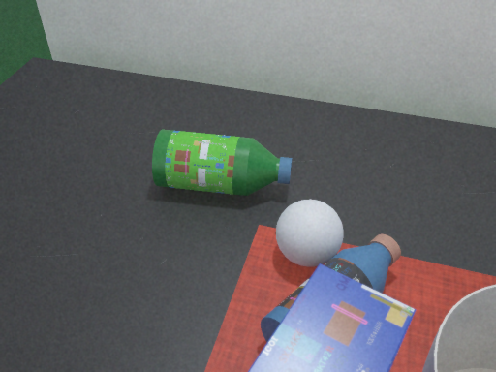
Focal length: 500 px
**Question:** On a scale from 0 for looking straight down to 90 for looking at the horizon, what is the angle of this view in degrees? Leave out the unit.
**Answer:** 47

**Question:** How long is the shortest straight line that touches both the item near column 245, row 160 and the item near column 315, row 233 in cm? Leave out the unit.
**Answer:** 4.8

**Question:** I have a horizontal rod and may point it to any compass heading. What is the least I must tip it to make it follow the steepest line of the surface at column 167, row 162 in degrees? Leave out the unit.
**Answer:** 56

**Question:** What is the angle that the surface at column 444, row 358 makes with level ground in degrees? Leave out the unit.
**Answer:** 82

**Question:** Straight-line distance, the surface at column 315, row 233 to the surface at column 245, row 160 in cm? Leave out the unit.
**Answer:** 12.3

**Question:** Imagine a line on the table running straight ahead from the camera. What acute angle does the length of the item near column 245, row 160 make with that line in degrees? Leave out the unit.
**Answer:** 82

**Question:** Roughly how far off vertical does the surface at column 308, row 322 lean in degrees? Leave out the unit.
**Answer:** 90

